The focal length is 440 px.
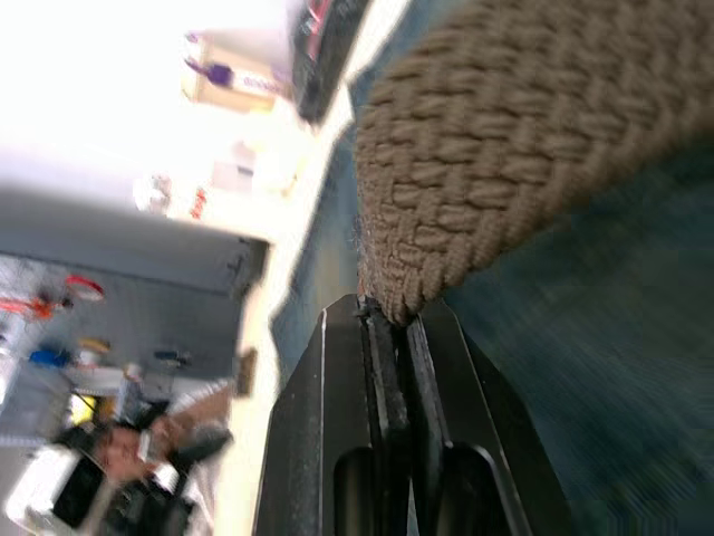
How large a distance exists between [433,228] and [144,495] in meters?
0.358

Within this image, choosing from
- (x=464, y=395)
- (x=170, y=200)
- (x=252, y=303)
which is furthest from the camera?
(x=252, y=303)

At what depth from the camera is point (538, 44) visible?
62 mm

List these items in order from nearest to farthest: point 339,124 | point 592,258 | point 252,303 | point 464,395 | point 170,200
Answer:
point 464,395, point 592,258, point 339,124, point 170,200, point 252,303

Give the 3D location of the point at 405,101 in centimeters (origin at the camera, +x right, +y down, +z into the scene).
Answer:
(0.8, -2.5, 6.6)

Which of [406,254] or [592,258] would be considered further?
[592,258]

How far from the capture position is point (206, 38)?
634mm

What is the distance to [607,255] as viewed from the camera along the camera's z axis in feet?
0.402

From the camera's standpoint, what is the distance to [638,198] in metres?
0.116

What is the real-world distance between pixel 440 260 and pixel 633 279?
7.8 cm

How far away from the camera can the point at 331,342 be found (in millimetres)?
67

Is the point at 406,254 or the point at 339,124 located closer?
the point at 406,254

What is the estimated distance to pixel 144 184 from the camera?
66.8 centimetres

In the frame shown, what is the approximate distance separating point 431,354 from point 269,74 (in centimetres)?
67.4

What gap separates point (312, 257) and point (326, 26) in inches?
10.98

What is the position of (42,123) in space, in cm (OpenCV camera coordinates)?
(-55.9, -25.4, 77.8)

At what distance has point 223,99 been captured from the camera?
0.677 metres

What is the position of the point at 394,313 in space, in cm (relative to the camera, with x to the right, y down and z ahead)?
(0.6, 0.8, 7.2)

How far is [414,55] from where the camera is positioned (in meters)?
0.065

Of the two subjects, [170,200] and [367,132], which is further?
[170,200]

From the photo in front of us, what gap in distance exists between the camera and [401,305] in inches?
2.79

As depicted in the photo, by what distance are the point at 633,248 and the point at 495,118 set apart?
3.06 inches
